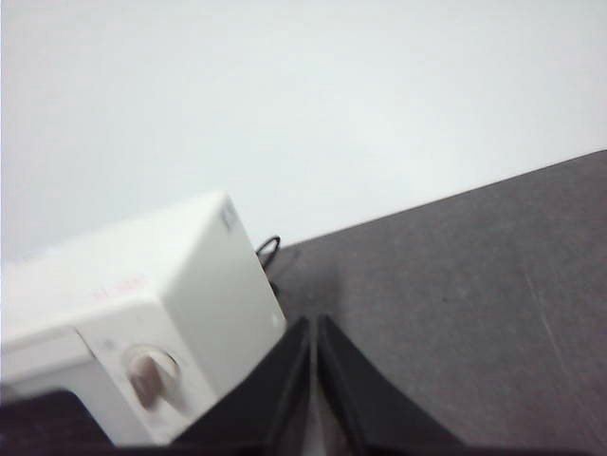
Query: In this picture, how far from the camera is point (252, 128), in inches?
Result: Around 28.2in.
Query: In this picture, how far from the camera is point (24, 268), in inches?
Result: Around 17.2in.
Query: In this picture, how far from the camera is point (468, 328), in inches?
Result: Around 17.5in.
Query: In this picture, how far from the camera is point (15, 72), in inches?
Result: Around 27.5in.
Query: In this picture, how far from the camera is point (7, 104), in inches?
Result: Around 28.3in.
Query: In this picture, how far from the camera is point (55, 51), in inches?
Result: Around 26.9in.
